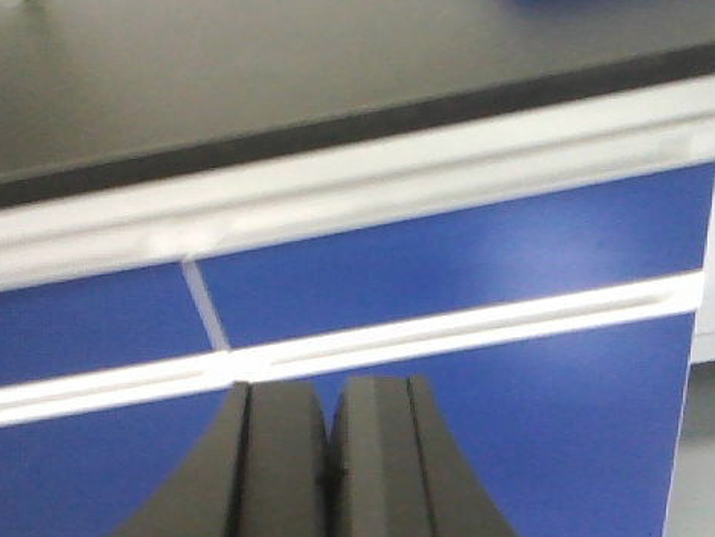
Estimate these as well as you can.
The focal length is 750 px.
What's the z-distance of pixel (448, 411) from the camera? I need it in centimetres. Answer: ~67.2 centimetres
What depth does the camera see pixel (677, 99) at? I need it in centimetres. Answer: ~47.1 centimetres
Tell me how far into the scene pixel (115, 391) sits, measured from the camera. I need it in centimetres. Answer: ~62.0 centimetres
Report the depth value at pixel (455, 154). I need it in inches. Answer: ~19.2 inches
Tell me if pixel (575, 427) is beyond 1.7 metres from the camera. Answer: No
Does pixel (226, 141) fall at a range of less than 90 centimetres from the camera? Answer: Yes
